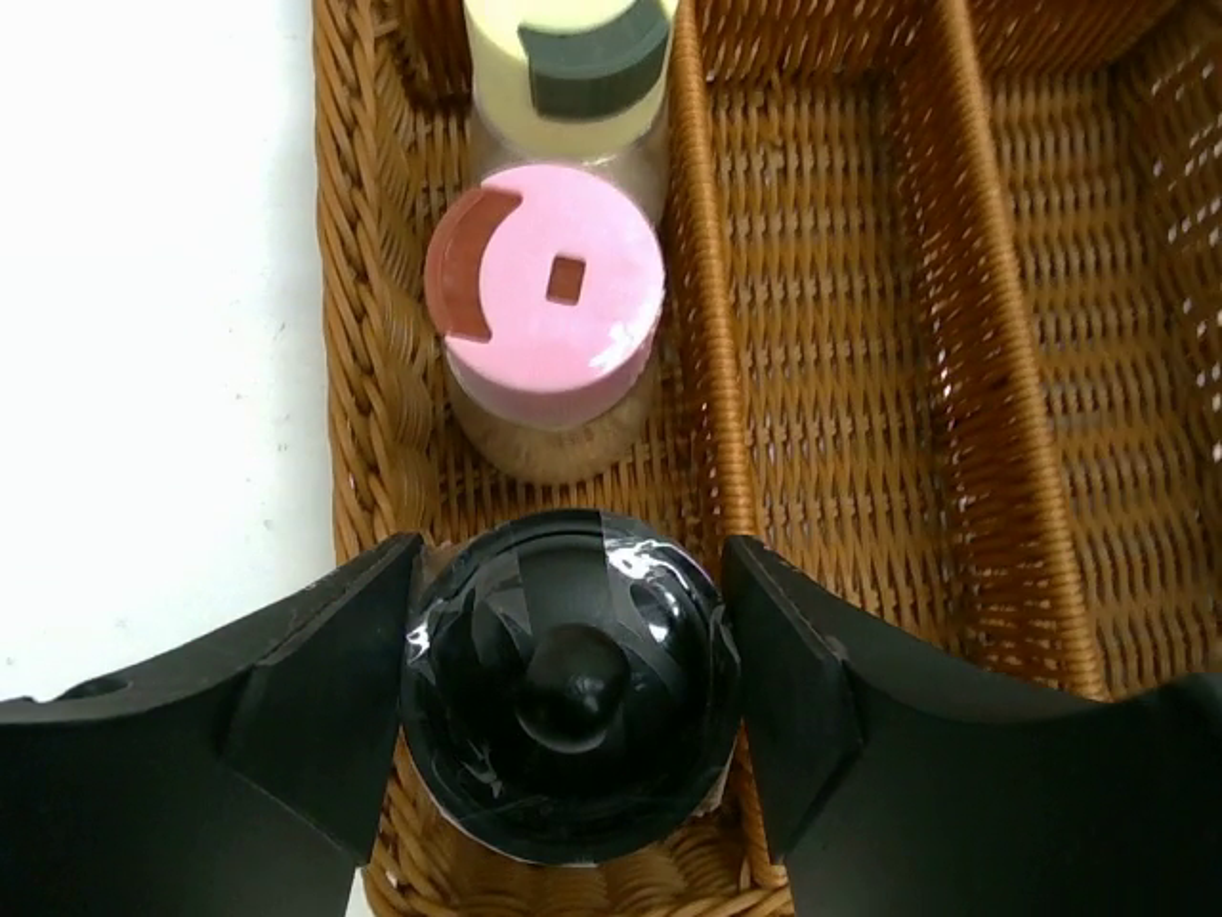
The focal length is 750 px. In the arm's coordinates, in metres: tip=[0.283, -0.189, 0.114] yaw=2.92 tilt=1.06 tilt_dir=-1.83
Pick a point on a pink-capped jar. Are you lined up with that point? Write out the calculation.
Pink-capped jar: at (545, 276)
Where the gripper would land if it went straight down: (573, 552)
Gap right in the picture ≈ -0.007 m
Gap up in the picture ≈ 0.053 m
Picture right, in the arm's axes = (cos(yaw), sin(yaw)) = (cos(2.92), sin(2.92)) = (-0.976, 0.220)
Picture up, in the arm's axes = (-sin(yaw), cos(yaw)) = (-0.220, -0.976)
Move = gap right × picture right + gap up × picture up = -0.007 × (-0.976, 0.220) + 0.053 × (-0.220, -0.976) = (-0.005, -0.053) m
New position = tip + move = (0.283, -0.189) + (-0.005, -0.053) = (0.278, -0.242) m
Length of the move = √((-0.005)² + (-0.053)²) = 0.053 m
Lined up (within 0.02 m)? 0.053 ≥ 0.02, so no
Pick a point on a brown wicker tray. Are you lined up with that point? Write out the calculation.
Brown wicker tray: at (919, 182)
Where the gripper would land if it went straight down: (573, 552)
Gap right in the picture ≈ 0.119 m
Gap up in the picture ≈ 0.130 m
Picture right, in the arm's axes = (cos(yaw), sin(yaw)) = (cos(2.92), sin(2.92)) = (-0.976, 0.220)
Picture up, in the arm's axes = (-sin(yaw), cos(yaw)) = (-0.220, -0.976)
Move = gap right × picture right + gap up × picture up = 0.119 × (-0.976, 0.220) + 0.130 × (-0.220, -0.976) = (-0.145, -0.101) m
New position = tip + move = (0.283, -0.189) + (-0.145, -0.101) = (0.138, -0.290) m
Length of the move = √((-0.145)² + (-0.101)²) = 0.177 m
Lined up (within 0.02 m)? 0.177 ≥ 0.02, so no
